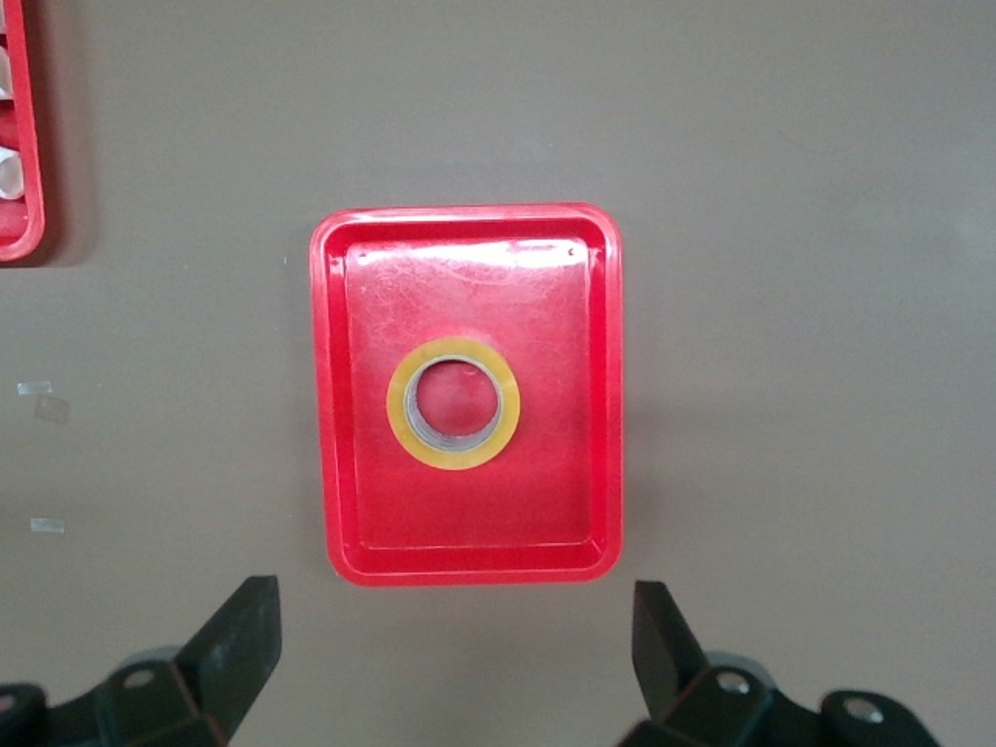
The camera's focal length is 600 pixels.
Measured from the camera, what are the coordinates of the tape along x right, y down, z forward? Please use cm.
-4.3, 2.5, 55.0

